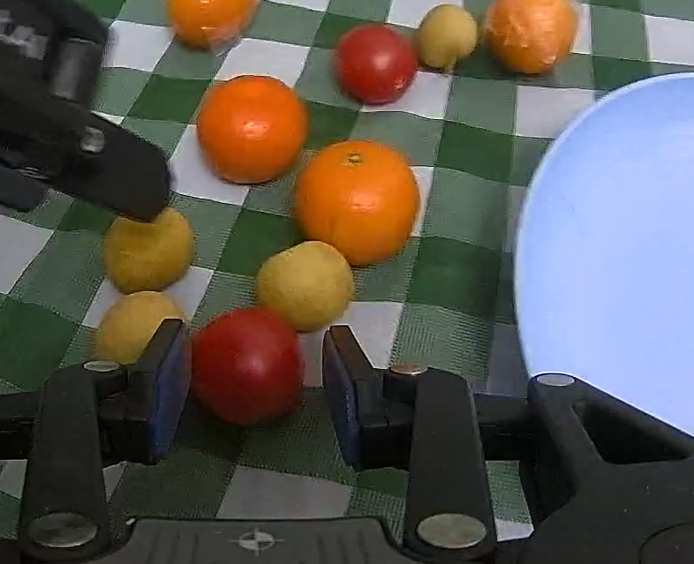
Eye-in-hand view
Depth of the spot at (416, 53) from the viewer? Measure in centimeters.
26.9 centimeters
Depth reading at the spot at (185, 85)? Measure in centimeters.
25.7 centimeters
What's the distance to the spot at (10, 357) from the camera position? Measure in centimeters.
18.6 centimeters
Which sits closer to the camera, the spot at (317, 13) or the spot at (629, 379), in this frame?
The spot at (629, 379)
